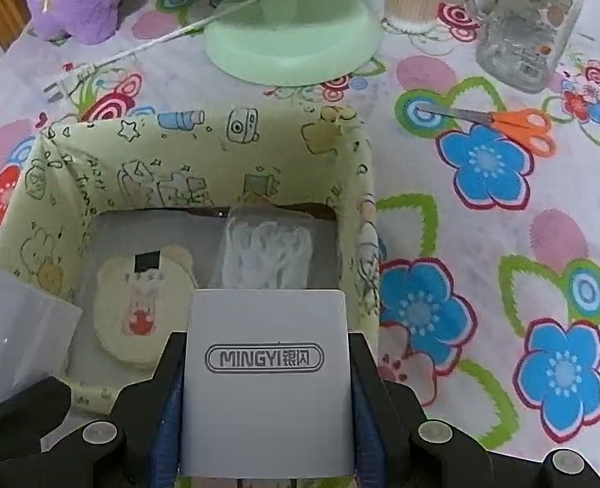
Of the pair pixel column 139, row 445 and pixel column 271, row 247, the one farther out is pixel column 271, row 247.
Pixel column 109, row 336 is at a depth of 26 cm.
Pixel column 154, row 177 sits 27 cm from the camera.
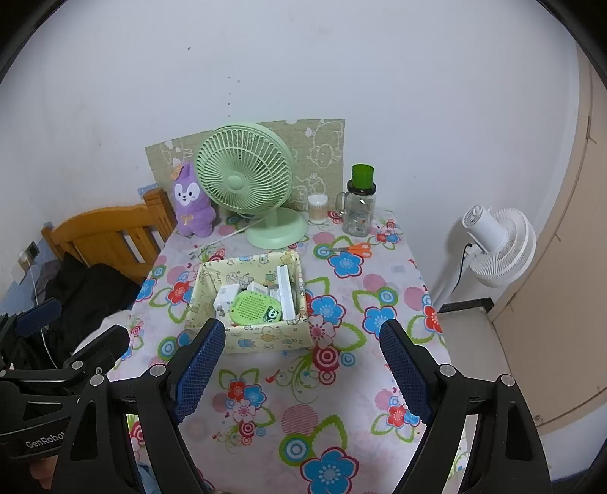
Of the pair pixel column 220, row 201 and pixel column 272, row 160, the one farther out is pixel column 220, row 201.
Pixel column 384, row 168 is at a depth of 62 cm.
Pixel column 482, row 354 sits 97 cm from the camera.
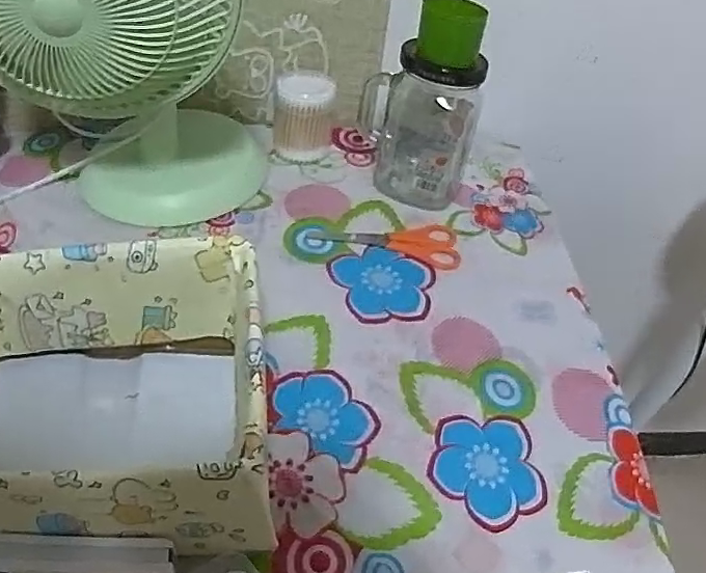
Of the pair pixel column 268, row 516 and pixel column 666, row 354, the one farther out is pixel column 666, row 354.
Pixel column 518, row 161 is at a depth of 66 cm.
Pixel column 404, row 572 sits 34 cm from the camera.
